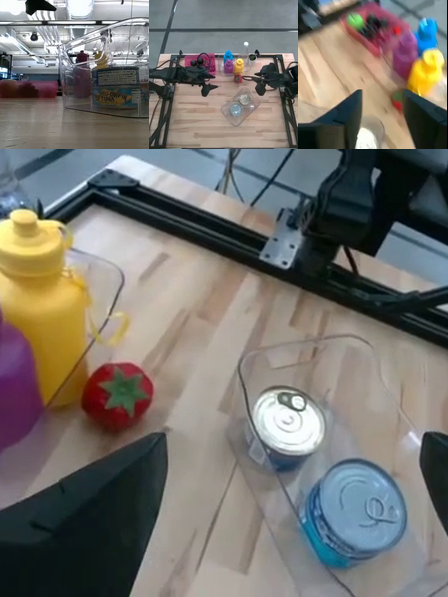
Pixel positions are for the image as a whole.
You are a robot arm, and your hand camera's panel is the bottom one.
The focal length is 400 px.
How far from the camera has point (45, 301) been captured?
32.8 cm

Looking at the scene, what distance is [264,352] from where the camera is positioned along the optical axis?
1.762ft

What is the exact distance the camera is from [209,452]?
43.0cm

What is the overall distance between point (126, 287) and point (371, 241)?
62.1 cm

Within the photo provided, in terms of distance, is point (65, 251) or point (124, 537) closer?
point (124, 537)

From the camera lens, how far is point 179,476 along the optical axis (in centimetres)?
40.6

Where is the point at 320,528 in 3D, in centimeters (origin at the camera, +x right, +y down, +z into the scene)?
(8.6, 13.8, 35.0)

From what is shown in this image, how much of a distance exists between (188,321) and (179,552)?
29.4cm

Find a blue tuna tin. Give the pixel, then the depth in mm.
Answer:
(354, 510), 351 mm

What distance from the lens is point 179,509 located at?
0.386 m

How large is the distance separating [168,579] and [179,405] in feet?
0.586

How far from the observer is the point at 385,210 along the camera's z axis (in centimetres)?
85.4

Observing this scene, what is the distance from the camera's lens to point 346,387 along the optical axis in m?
0.528

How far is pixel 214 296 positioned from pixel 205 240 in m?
0.122

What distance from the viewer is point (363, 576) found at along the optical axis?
0.376m

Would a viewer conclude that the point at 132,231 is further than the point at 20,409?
Yes

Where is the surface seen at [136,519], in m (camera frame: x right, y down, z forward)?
(-0.018, 0.031, 0.087)
